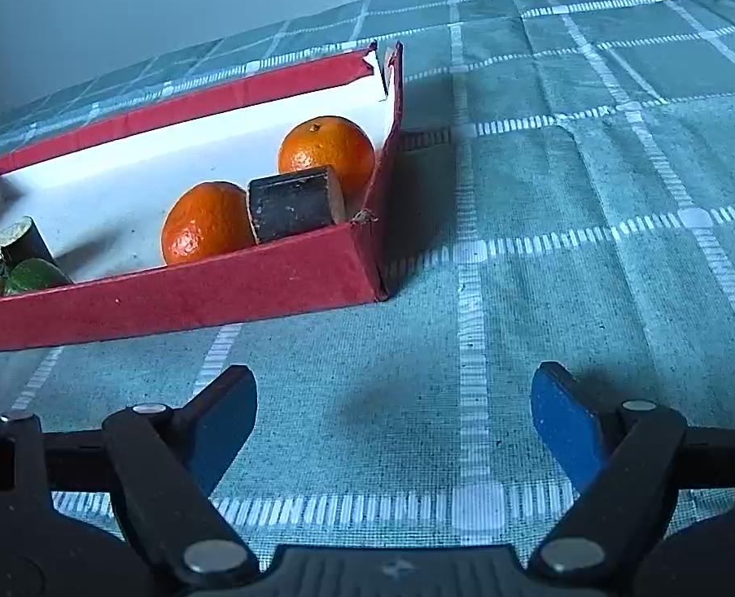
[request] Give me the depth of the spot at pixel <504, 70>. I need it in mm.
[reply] 360 mm
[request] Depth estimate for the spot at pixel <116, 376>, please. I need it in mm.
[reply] 222 mm
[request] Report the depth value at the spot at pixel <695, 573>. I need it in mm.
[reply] 51 mm
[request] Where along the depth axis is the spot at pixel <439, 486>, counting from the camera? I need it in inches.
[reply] 6.0 in
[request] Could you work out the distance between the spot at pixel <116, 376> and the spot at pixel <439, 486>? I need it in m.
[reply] 0.136 m
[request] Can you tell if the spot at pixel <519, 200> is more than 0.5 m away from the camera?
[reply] no
